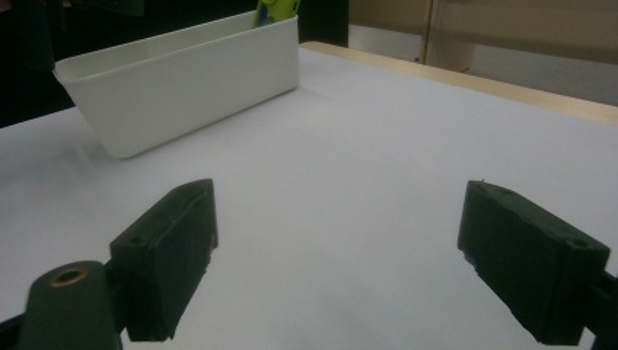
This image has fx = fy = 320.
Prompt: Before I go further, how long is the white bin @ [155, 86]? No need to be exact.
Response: around 0.26 m

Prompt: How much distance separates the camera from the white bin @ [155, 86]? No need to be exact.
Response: About 0.33 m.

